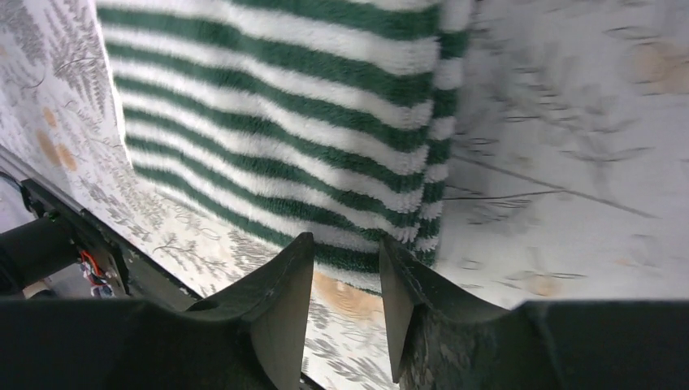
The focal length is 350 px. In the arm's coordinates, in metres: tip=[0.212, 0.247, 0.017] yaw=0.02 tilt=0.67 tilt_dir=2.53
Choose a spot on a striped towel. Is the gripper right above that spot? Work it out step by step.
Striped towel: at (285, 97)
Where the gripper would land: (348, 237)
Offset right in the picture: about -0.029 m
Offset up in the picture: about 0.056 m
Picture right, in the arm's axes = (cos(yaw), sin(yaw)) = (cos(0.02), sin(0.02)) = (1.000, 0.020)
Picture up, in the arm's axes = (-sin(yaw), cos(yaw)) = (-0.020, 1.000)
Move = offset right * picture right + offset up * picture up = -0.029 * (1.000, 0.020) + 0.056 * (-0.020, 1.000) = (-0.030, 0.055) m
Goal = tip + move = (0.212, 0.247) + (-0.030, 0.055) = (0.182, 0.302) m
Distance to move = sqrt((-0.030)^2 + 0.055^2) = 0.063 m
Lined up (within 0.02 m)? 0.063 >= 0.02, so no
